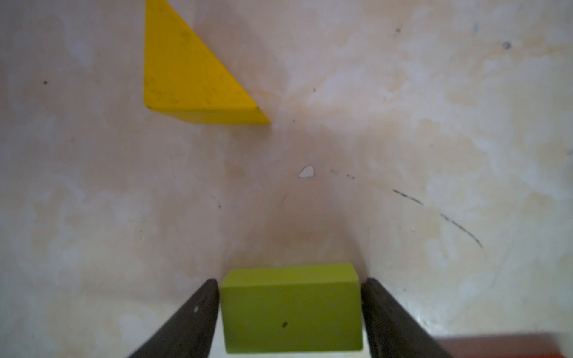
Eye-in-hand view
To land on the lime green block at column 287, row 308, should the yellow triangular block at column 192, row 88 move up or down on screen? down
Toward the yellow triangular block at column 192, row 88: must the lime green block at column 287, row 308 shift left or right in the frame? left
